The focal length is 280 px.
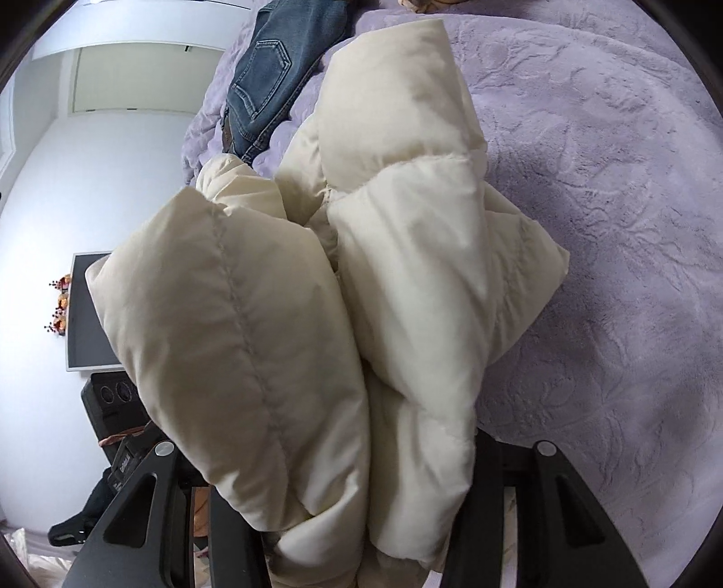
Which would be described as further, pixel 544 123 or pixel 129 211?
pixel 129 211

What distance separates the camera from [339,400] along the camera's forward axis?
0.069 meters

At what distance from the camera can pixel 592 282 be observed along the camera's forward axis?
0.097 m

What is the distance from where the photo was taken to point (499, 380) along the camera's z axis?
5.56 inches

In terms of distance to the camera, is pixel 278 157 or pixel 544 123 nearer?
pixel 544 123

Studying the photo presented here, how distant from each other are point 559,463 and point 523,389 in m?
0.074

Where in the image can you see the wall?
[113,190]

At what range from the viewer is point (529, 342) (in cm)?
12.6

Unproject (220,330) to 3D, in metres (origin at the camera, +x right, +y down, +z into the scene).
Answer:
(-0.030, 0.005, 0.058)

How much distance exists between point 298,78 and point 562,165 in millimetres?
372

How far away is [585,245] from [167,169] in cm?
261.9

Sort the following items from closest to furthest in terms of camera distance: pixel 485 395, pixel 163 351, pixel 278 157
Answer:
1. pixel 163 351
2. pixel 485 395
3. pixel 278 157

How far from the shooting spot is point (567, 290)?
10.8cm

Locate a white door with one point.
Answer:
(136, 77)

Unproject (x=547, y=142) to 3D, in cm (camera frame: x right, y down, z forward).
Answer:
(10.6, -9.1, 10.4)

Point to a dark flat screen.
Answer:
(88, 312)

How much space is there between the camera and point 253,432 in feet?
0.197

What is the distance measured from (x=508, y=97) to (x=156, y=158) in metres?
2.664

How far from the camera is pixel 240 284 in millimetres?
61

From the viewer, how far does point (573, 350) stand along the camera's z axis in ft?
0.348
